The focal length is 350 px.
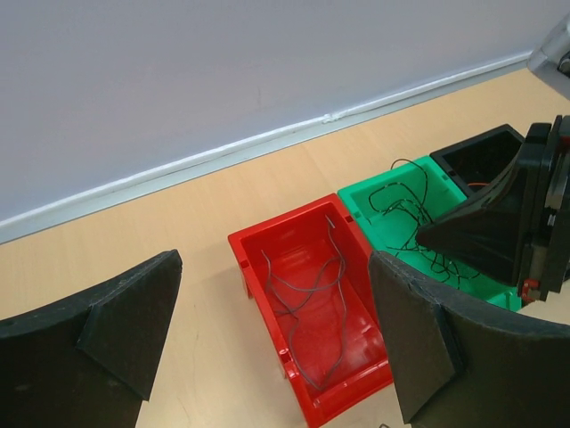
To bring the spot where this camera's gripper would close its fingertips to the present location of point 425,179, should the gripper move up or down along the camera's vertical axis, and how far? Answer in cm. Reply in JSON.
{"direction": "up", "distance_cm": 6.1}

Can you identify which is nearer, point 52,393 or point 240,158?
point 52,393

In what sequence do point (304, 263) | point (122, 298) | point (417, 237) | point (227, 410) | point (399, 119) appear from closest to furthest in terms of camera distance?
1. point (122, 298)
2. point (417, 237)
3. point (227, 410)
4. point (304, 263)
5. point (399, 119)

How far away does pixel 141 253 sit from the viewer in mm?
405

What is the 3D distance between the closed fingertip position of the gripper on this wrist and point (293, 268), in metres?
0.249

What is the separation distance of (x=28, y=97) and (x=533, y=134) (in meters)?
0.424

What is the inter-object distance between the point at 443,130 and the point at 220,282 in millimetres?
392

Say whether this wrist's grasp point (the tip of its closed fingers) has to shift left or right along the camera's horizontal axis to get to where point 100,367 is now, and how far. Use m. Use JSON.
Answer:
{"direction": "left", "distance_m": 0.041}

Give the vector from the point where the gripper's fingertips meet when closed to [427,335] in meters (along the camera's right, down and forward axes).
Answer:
(0.042, 0.014, -0.060)

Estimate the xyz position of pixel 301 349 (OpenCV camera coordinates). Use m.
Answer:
(0.014, 0.131, 0.349)

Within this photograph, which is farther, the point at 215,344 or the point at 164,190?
the point at 164,190

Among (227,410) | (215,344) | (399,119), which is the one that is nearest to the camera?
(227,410)

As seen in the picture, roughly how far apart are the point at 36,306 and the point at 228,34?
0.357 metres

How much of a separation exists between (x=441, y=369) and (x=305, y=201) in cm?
37.1

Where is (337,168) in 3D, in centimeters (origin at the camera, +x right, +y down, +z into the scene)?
(6.8, -6.8, 47.7)

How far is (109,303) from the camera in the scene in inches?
3.58

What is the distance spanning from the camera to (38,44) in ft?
0.998

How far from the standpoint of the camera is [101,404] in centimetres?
8.7

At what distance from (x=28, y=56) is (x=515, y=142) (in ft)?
1.691

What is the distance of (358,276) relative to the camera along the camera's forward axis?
1.172 feet

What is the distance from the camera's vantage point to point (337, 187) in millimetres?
460

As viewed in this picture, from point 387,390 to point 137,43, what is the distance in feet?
1.369

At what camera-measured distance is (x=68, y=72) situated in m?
0.333

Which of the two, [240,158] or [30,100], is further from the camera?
[240,158]

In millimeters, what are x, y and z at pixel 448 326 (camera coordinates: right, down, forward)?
(36, 24, 78)

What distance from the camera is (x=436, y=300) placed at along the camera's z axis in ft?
0.293

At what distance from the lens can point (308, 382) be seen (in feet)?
1.097
